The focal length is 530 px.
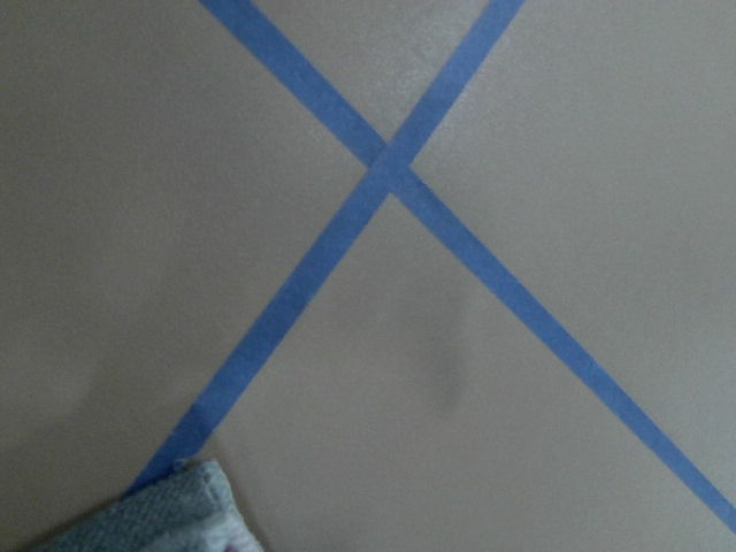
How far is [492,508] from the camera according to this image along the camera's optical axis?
8.06 inches

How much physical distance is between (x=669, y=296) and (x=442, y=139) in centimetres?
13.8

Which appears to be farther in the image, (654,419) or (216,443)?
(654,419)

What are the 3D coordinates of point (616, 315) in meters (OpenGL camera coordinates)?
(0.105, -0.016, -0.224)

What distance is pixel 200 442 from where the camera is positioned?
150 mm

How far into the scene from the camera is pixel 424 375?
0.183 meters

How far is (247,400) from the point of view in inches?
6.12

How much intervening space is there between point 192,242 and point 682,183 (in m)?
0.208

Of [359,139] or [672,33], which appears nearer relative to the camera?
[359,139]

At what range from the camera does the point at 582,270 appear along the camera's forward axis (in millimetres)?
212

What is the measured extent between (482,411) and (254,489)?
8.6 cm

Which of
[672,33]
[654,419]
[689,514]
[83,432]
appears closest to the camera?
[83,432]

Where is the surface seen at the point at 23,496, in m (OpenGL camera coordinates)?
(-0.085, -0.054, -0.131)

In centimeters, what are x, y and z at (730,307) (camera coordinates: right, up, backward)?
(17.8, -1.4, -26.1)

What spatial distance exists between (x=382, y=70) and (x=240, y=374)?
10.0cm

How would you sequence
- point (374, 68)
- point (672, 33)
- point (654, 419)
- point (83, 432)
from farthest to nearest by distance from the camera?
point (654, 419) > point (672, 33) > point (374, 68) > point (83, 432)

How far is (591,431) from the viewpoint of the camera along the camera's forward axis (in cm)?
22.6

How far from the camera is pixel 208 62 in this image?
14.0 centimetres

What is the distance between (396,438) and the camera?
18.0 centimetres

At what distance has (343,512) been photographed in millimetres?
174

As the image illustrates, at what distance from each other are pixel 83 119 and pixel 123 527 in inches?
4.15

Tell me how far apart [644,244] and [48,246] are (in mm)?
218
